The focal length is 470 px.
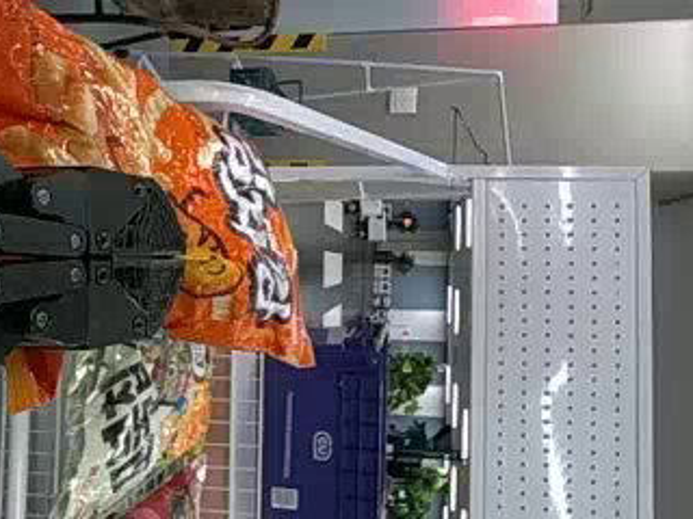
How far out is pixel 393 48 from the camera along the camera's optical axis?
220.8cm

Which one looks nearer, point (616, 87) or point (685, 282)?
point (616, 87)

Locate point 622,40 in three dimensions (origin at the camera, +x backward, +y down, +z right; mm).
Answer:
(-2057, -972, 1219)

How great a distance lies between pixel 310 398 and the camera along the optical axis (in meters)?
1.191

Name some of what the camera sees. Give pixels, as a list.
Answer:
- orange bag (198, 163)

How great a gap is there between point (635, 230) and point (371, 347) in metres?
0.748

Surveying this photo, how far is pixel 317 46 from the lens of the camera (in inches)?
86.96

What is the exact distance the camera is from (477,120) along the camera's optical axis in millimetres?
2118

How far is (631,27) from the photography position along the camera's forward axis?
2.057 meters

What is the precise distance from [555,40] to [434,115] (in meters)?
0.632

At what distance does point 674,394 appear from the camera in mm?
2555

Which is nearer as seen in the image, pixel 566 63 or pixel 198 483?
pixel 198 483

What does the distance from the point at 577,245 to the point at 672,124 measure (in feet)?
6.421

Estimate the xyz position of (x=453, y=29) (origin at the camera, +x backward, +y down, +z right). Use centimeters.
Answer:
(-219.0, -108.4, 50.3)

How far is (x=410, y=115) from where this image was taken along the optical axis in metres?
2.170

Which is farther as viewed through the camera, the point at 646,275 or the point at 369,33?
the point at 369,33

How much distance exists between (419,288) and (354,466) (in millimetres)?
8757

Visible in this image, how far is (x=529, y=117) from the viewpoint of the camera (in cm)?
210.0
